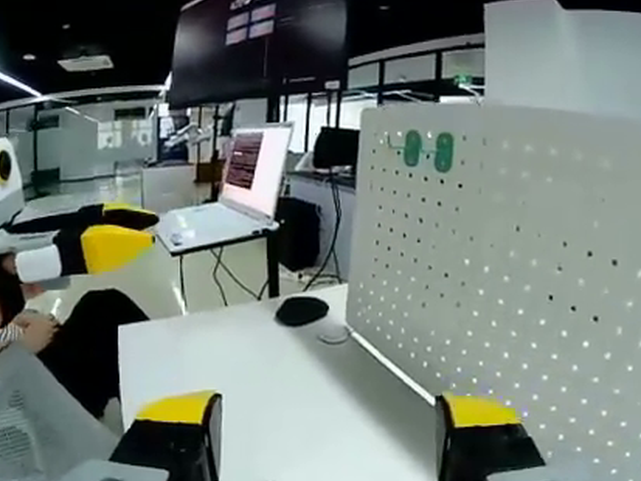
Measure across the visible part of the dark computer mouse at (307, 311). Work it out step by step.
Real size ≈ 9.2 cm
Edges: (277, 311), (326, 311)
Size in the image = 326 - 277 = 49 px
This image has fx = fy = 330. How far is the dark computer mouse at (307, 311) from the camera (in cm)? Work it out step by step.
Depth = focal length · real size / size in the image = 330 · 9.2 / 49 = 62.0 cm
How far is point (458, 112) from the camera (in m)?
0.31
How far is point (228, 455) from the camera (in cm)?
29.3
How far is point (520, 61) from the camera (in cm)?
213.4
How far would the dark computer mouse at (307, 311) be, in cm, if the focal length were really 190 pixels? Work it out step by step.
Depth = focal length · real size / size in the image = 190 · 9.2 / 49 = 35.7 cm
